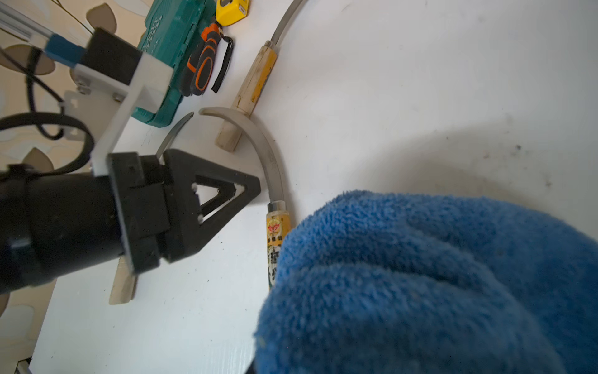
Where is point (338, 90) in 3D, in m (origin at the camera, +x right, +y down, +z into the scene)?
(0.034, -0.084, 0.204)

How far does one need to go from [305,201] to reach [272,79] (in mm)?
159

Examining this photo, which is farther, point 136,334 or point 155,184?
point 136,334

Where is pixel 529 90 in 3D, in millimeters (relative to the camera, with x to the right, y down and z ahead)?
(138, -53, 128)

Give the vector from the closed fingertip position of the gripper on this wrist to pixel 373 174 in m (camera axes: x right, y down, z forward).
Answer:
(0.054, -0.057, 0.070)

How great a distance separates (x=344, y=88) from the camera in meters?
0.20

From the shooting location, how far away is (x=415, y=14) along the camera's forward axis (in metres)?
0.18

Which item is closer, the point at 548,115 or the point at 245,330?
the point at 548,115

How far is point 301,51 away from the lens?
0.25 m

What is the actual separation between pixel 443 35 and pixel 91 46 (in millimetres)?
253

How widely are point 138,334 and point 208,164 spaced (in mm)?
267

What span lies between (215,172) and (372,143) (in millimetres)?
129

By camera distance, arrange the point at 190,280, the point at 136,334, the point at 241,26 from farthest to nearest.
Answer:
1. the point at 241,26
2. the point at 136,334
3. the point at 190,280

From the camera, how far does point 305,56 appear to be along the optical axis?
9.55 inches

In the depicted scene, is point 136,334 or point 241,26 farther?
point 241,26

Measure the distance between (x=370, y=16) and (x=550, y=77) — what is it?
151mm

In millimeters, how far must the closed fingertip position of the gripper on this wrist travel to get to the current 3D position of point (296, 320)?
42

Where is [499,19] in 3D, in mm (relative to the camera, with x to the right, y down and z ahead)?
(138, -107, 147)

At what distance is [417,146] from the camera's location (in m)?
0.15

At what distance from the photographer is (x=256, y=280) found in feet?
0.65

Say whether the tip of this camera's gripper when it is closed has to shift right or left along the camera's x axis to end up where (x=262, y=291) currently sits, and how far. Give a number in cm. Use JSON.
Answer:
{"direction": "left", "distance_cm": 3.8}

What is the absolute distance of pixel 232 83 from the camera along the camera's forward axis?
310mm

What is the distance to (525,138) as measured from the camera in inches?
4.87

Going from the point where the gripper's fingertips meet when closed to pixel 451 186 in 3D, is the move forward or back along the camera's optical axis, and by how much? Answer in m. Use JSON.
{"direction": "forward", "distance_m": 0.041}

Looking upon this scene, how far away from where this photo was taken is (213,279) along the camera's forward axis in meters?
0.23

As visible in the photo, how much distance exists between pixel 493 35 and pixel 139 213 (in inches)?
10.21

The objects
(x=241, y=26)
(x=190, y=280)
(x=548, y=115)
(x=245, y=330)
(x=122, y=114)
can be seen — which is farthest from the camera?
(x=241, y=26)
